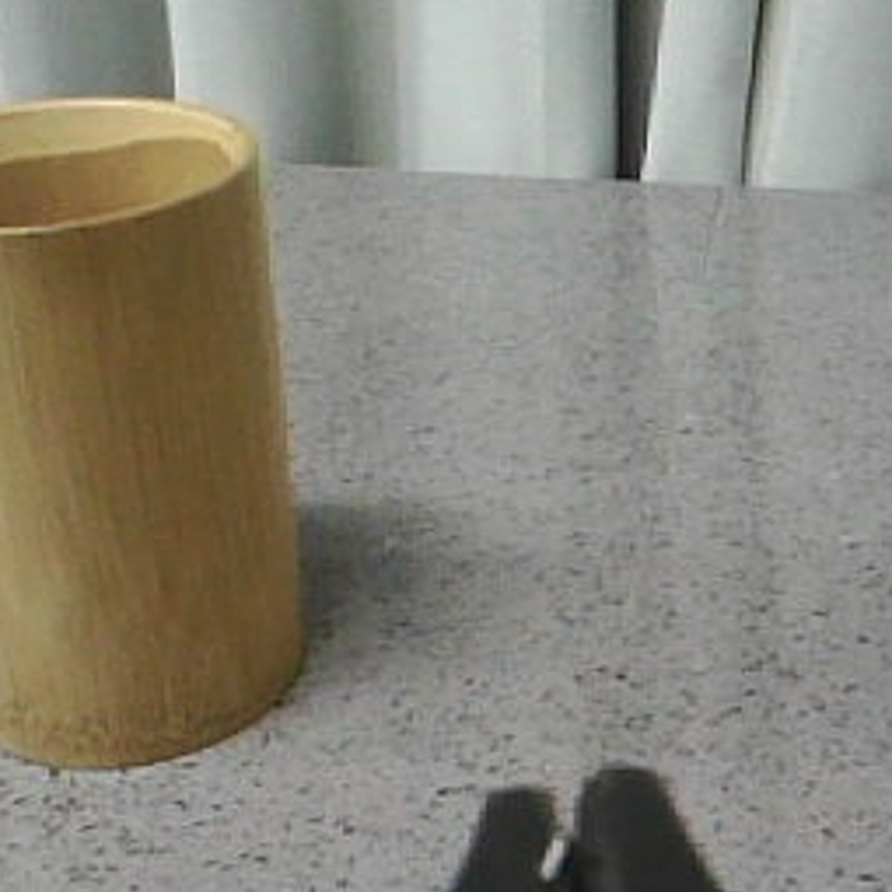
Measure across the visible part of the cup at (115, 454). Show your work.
True size ≈ 14.8 cm
Edges: (32, 101), (186, 752)
Apparent size = √((186 − 32)² + (752 − 101)²) = 669 px
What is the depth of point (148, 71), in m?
0.757
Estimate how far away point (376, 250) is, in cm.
64.2
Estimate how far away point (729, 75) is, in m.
0.681
